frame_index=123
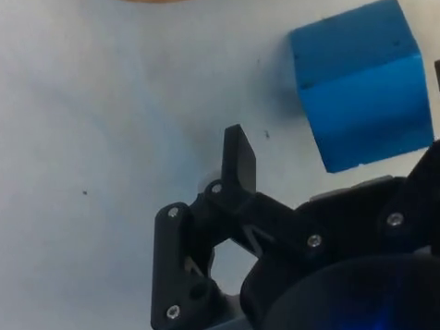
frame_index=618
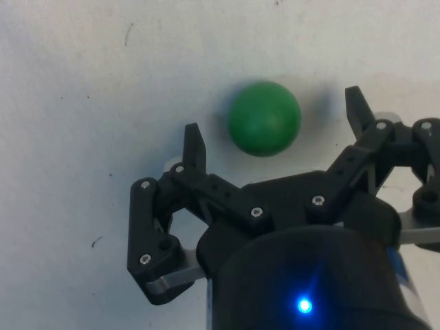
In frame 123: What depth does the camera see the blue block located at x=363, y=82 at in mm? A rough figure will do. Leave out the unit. 222
